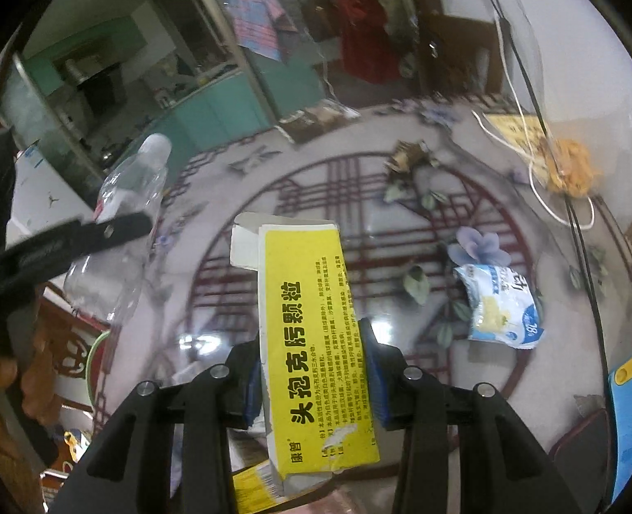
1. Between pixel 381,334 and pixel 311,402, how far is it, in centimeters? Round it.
15 centimeters
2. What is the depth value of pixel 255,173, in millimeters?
455 millimeters
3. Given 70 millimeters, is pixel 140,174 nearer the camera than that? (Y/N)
N
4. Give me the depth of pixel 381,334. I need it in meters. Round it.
0.22 meters
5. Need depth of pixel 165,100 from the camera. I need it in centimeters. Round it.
212 centimeters
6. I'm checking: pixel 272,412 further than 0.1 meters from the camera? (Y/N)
N
